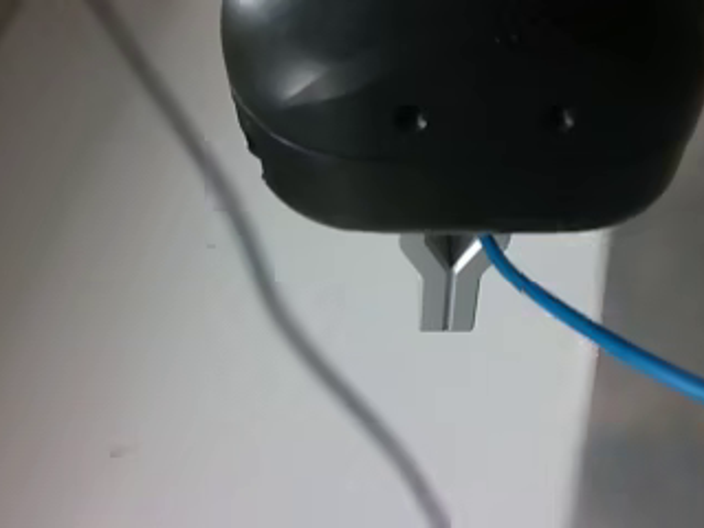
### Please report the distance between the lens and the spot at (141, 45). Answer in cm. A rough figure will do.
Around 50 cm

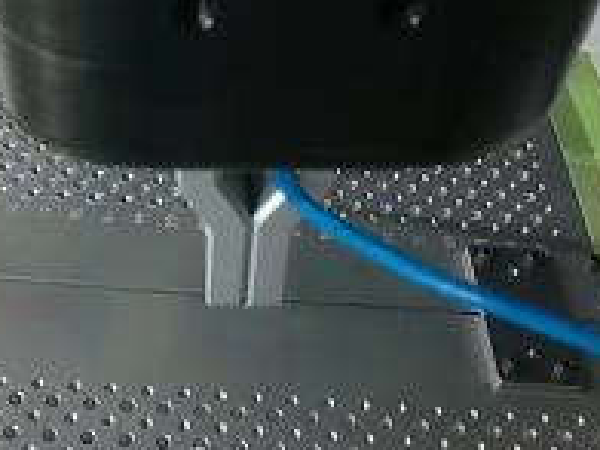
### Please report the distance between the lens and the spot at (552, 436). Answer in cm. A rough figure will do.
Around 53 cm

